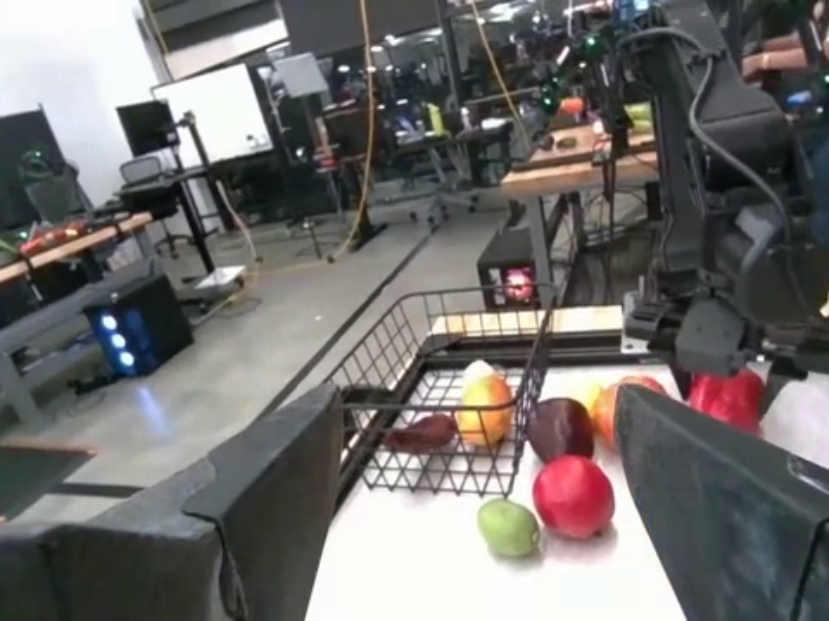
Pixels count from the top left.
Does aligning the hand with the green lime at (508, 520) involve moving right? Yes
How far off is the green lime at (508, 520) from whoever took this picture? Roughly 0.475 m
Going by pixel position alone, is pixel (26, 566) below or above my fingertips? Below
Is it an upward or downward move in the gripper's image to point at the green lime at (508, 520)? Down
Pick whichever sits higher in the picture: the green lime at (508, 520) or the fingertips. The fingertips
